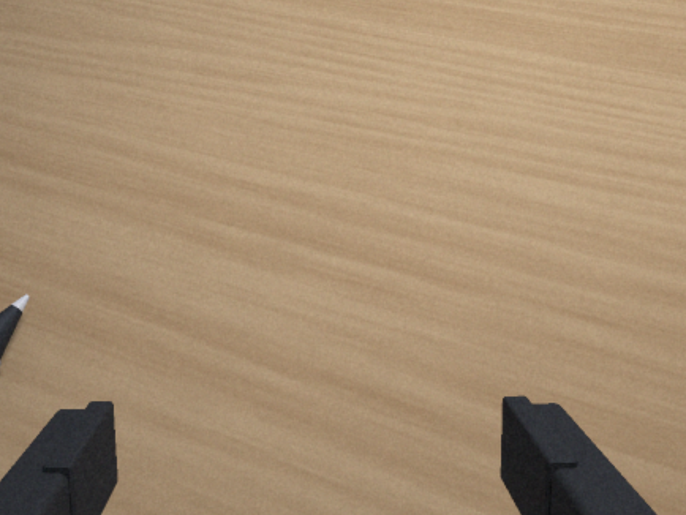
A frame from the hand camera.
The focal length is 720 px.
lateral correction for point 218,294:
Left.
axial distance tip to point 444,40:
21.1 centimetres.
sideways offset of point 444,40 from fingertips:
6.7 centimetres to the right.
